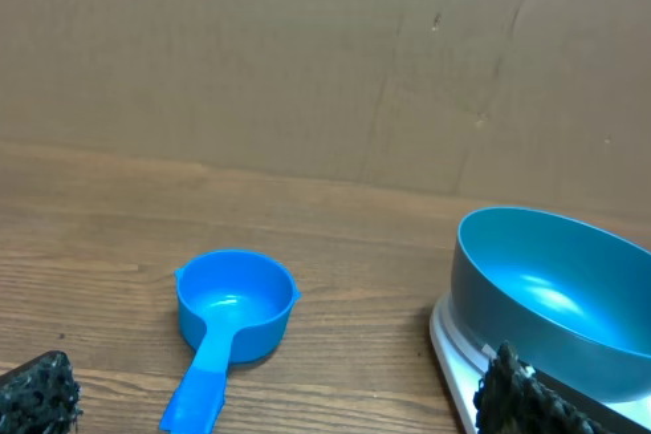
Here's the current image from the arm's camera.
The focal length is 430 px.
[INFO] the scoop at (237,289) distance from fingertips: 27.0 centimeters
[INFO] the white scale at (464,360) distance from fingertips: 26.3 centimeters
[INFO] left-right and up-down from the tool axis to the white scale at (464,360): right by 13.0 centimeters; down by 15.6 centimeters
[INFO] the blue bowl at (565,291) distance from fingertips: 36.3 centimeters
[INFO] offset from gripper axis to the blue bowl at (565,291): right by 23.9 centimeters; down by 14.1 centimeters
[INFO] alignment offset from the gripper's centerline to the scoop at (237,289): left by 4.2 centimeters; down by 13.6 centimeters
